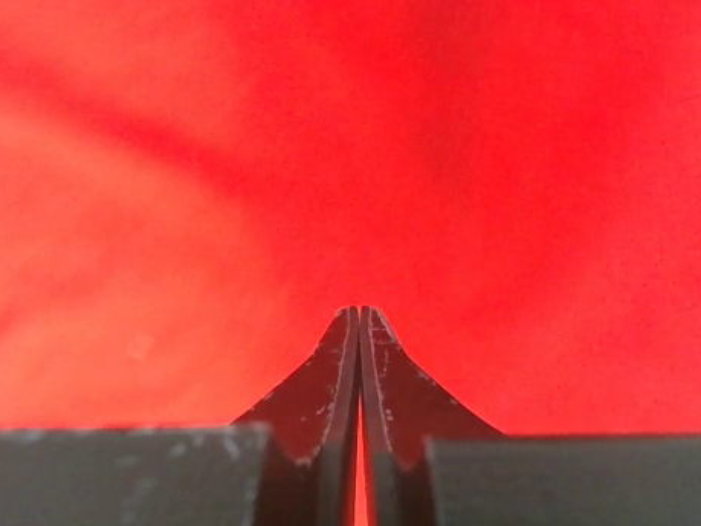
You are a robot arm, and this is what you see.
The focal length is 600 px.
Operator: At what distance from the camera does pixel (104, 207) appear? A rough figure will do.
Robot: Around 19 cm.
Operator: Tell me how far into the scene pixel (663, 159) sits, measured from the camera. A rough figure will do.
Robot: Around 14 cm.
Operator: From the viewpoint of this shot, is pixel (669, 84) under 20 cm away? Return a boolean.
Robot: True
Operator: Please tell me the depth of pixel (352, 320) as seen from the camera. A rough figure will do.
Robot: Around 14 cm.
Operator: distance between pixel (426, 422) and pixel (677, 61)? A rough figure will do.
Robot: Around 10 cm.
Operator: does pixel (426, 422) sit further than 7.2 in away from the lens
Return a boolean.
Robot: False
